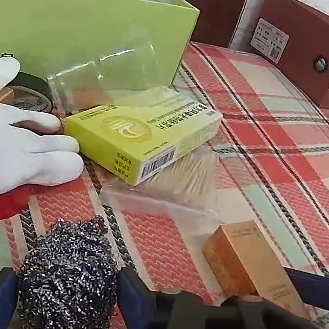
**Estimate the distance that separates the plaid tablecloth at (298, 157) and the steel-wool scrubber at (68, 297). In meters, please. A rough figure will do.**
Just about 0.31 meters.

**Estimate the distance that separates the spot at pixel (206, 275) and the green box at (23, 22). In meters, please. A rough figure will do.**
Just about 0.21 meters.

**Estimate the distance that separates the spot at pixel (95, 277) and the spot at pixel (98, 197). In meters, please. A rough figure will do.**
Just about 0.10 meters.

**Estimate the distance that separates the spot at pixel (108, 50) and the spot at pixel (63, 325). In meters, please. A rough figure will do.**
Just about 0.22 meters.

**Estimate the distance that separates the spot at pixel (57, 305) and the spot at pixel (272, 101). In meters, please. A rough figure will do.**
Just about 0.39 meters.

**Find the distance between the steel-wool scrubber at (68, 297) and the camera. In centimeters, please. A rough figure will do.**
Somewhere near 13 centimeters.

